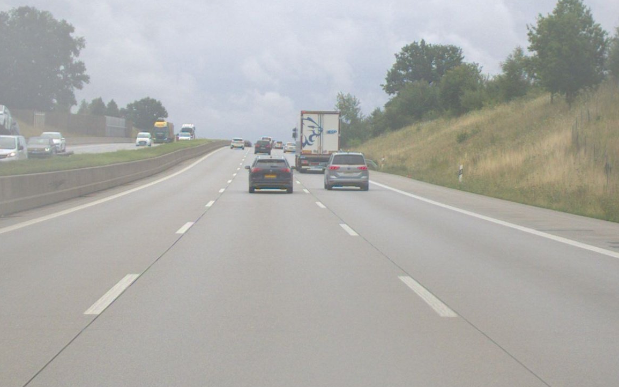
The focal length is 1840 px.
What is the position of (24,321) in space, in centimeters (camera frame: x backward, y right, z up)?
(-1696, -263, -118)

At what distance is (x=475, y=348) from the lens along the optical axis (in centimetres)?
1506

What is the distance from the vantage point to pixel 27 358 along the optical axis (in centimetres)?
1392

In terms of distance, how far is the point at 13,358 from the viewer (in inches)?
547

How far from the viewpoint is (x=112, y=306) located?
18.6m

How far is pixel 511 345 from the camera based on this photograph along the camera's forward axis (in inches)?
599

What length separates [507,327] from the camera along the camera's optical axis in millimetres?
16956

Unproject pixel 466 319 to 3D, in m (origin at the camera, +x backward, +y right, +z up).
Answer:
(-17.72, 1.51, -1.21)

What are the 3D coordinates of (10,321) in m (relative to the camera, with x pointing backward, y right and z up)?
(-16.93, -2.75, -1.17)

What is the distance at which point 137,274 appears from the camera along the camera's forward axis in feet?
77.7

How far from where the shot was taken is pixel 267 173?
69527mm

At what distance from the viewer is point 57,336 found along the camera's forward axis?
51.0ft

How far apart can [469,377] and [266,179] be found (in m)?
56.3
